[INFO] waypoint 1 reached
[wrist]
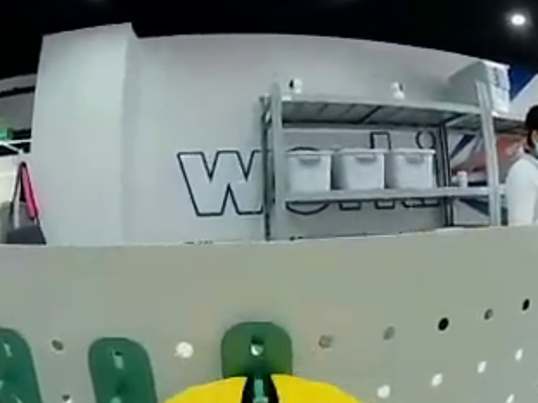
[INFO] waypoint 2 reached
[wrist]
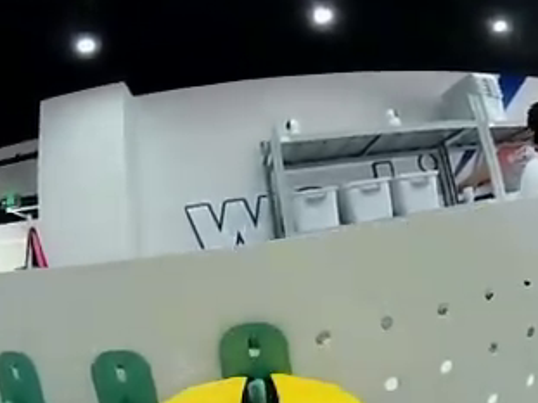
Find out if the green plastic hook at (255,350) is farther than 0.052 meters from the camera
Yes.
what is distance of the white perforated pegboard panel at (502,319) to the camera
0.13 meters.
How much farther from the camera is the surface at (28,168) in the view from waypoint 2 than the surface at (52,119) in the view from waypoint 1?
0.81 meters.
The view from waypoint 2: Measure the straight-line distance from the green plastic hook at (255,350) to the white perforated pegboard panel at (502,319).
0.11 meters.
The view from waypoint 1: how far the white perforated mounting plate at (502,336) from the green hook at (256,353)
0.12 meters.
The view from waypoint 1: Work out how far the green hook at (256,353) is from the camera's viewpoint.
0.12 meters.
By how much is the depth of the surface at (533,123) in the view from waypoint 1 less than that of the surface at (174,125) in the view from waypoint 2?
1.43 meters.
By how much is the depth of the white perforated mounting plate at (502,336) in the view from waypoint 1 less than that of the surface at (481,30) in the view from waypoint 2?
2.63 meters.
